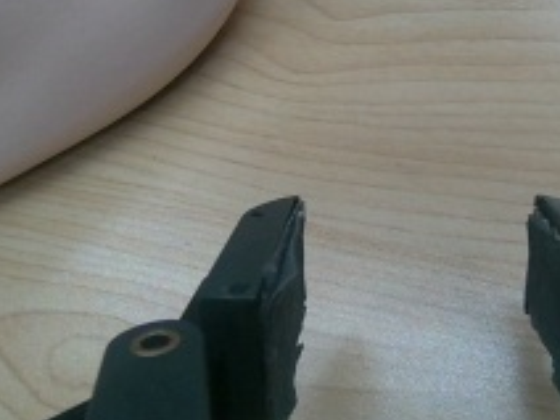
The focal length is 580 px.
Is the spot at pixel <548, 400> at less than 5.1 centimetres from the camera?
No
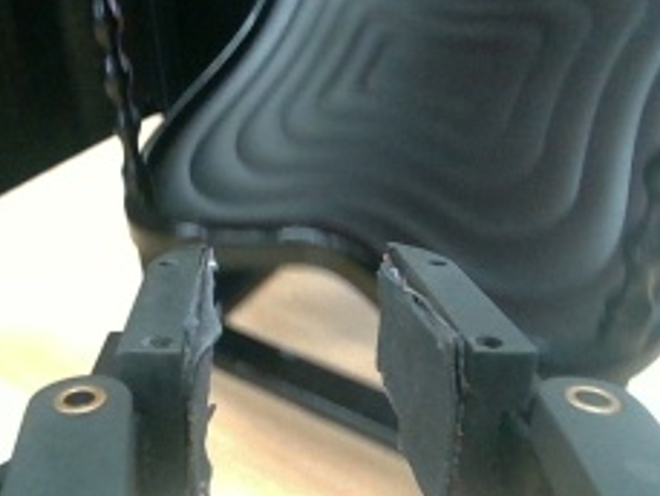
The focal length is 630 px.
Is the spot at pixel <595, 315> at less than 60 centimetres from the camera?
Yes
